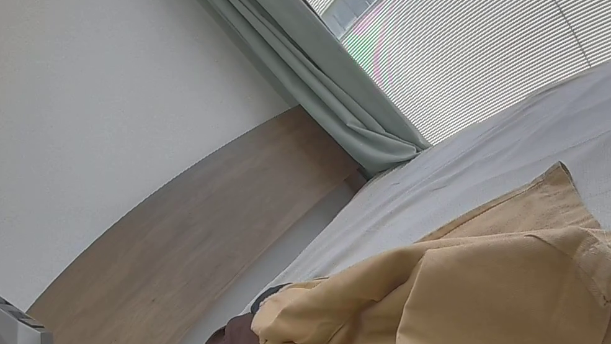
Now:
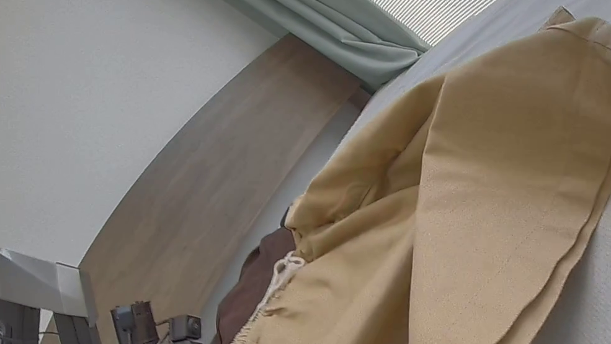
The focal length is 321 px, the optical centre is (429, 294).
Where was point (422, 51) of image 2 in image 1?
[421, 148]
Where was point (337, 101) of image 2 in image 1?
[333, 181]
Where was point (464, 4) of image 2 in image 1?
[467, 110]
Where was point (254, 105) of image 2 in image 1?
[251, 170]
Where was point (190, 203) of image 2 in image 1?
[168, 256]
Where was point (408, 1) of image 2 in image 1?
[416, 98]
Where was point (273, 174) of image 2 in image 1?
[256, 243]
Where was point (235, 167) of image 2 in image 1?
[220, 229]
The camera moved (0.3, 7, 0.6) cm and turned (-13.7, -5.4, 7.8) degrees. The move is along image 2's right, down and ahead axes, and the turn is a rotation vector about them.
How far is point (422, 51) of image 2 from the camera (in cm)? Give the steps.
In image 1: (421, 148)
Lens distortion: too large to triangulate
Depth by eye ≈ 104.8 cm
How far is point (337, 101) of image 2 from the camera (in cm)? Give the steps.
In image 1: (333, 181)
Lens distortion: too large to triangulate
Depth by eye ≈ 116.8 cm
